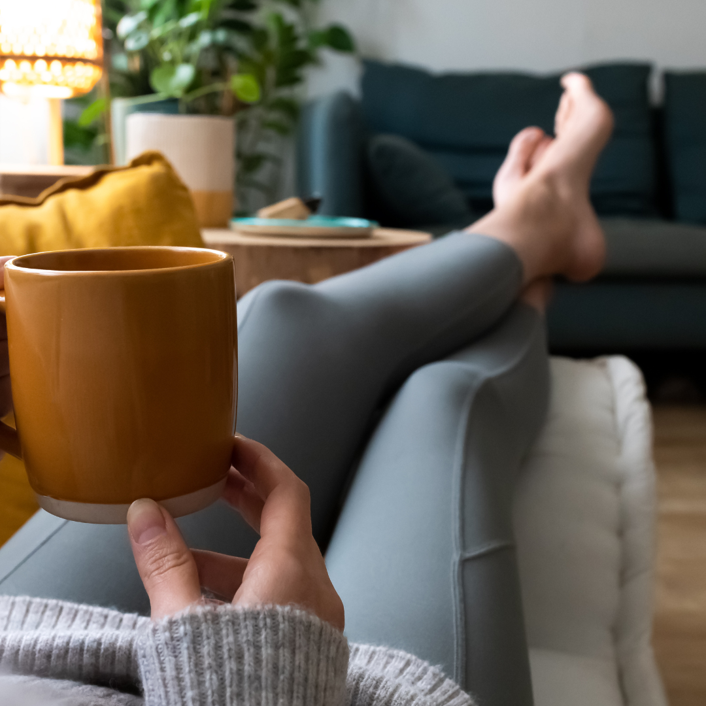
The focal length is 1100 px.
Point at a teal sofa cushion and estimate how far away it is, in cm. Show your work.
Location: (503, 112)
Opposite edges: (360, 99), (654, 150)
Span in the image = √((654 - 360)² + (150 - 99)²) = 298 px
Real span ≈ 77.3 cm
Depth = focal length · real span / span in the image = 1100 · 77.3 / 298 = 285.3 cm
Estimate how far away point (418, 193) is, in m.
2.583
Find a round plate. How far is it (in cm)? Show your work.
Location: (305, 226)
Opposite edges: (230, 226), (376, 226)
Span in the image = 376 - 230 = 146 px
Real span ≈ 19.9 cm
Depth = focal length · real span / span in the image = 1100 · 19.9 / 146 = 149.9 cm
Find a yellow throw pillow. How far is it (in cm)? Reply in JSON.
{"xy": [64, 215], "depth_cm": 100.0}
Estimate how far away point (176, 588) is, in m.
0.607
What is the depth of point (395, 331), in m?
1.081
